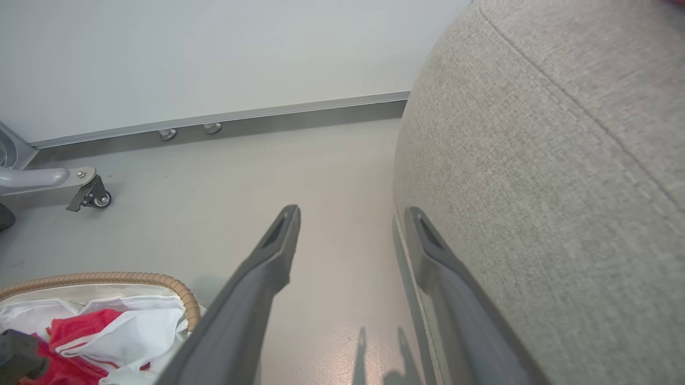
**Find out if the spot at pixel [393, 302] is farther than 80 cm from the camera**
no

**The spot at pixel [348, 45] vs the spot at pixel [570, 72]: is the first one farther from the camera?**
yes

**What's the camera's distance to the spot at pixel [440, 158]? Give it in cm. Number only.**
17.4

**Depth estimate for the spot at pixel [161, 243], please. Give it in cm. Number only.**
46.7

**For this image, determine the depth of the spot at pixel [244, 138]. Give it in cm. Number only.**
61.7

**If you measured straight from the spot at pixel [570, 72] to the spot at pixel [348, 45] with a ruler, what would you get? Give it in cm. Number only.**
40.8

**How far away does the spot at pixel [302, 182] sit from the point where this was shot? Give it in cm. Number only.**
52.0

